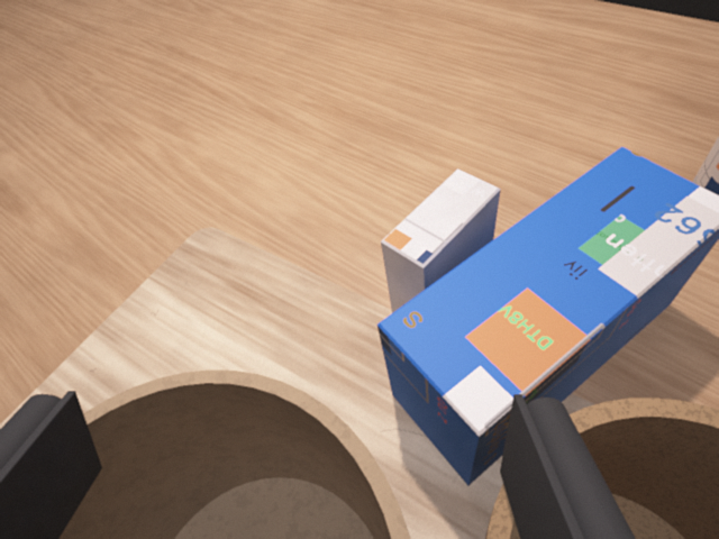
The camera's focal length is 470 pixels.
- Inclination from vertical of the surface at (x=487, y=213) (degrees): 0
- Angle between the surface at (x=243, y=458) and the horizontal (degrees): 79
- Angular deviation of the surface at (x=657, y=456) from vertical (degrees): 2
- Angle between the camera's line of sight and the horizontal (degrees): 53
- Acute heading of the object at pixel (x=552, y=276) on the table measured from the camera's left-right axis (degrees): 36
